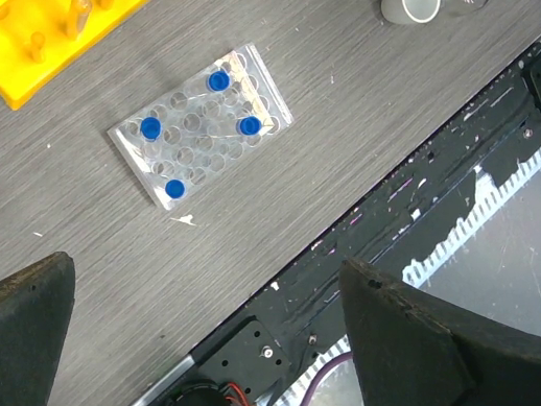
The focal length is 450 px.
Operator: Lateral offset direction of the yellow tube rack at column 23, row 21 relative to the TCP: left or right?
Robot: left
Operator: How much more must the gripper move forward for its fingers to be level with the yellow tube rack at column 23, row 21, in mm?
Robot: ~221 mm
